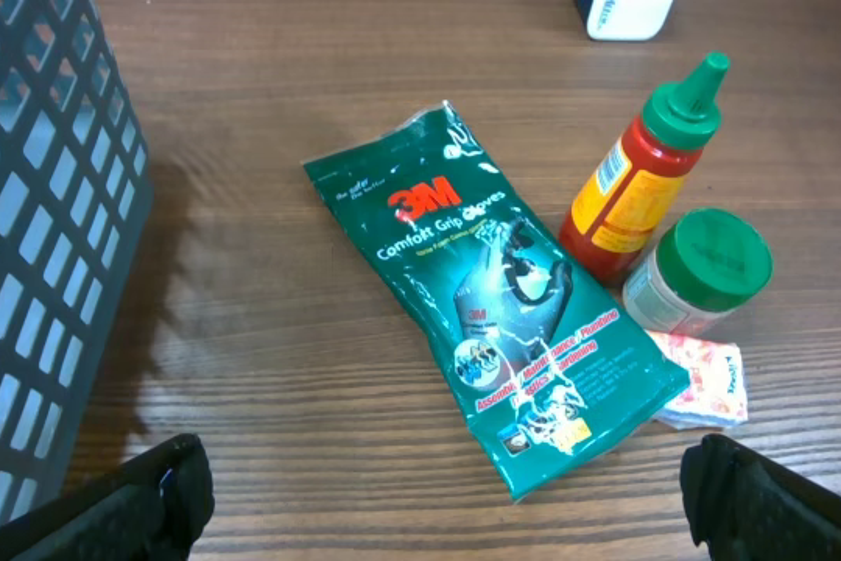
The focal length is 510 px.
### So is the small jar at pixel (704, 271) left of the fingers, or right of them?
right

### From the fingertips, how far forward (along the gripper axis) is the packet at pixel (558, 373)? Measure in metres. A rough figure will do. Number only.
0.19

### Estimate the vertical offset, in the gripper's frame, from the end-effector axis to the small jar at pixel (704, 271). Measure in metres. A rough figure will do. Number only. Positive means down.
0.06

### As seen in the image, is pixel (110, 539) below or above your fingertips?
below

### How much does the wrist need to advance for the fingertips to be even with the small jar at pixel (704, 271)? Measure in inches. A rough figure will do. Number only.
8

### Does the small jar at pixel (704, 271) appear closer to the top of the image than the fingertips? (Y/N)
Y

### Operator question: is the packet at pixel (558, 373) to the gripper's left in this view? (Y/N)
N

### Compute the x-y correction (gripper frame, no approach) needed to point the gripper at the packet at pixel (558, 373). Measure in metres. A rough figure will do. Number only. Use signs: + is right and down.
[0.07, 0.12]

